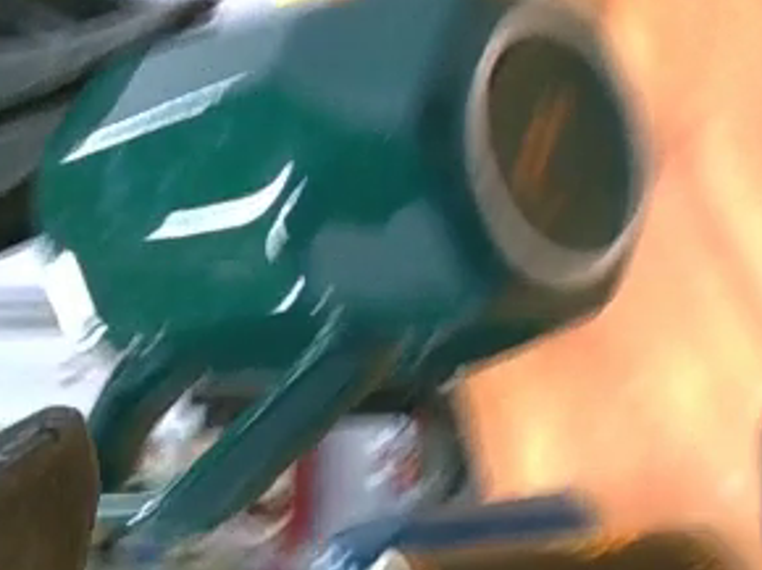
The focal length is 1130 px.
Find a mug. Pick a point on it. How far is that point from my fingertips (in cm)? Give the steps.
Where the fingertips would meet: at (387, 432), depth ≈ 14.9 cm
Mug: at (329, 198), depth ≈ 18.7 cm
Forward = object depth - fingertip depth = 18.7 - 14.9 = 3.8 cm
Right of the fingertips ≈ -1.1 cm
Down from the fingertips ≈ -3.4 cm
Distance = √(forward² + right² + down²) = √(3.8² + (-1.1)² + (-3.4)²) = 5.2 cm
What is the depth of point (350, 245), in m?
0.188
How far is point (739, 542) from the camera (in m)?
0.370
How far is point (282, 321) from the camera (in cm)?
20.2
